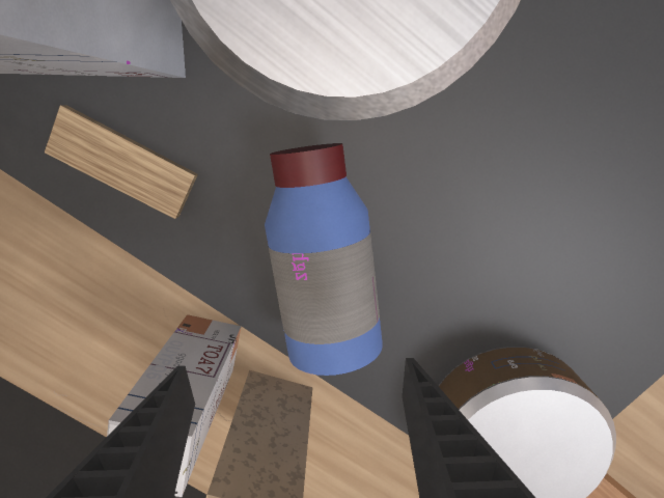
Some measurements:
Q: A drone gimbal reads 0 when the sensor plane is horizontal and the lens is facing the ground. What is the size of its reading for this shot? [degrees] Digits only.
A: 18
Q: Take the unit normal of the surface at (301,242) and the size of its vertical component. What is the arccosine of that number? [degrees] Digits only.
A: 14
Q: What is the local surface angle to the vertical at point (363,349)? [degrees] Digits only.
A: 53
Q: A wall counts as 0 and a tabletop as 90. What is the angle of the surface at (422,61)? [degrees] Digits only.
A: 90
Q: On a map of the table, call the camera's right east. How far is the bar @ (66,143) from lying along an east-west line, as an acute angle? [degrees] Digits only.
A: 29
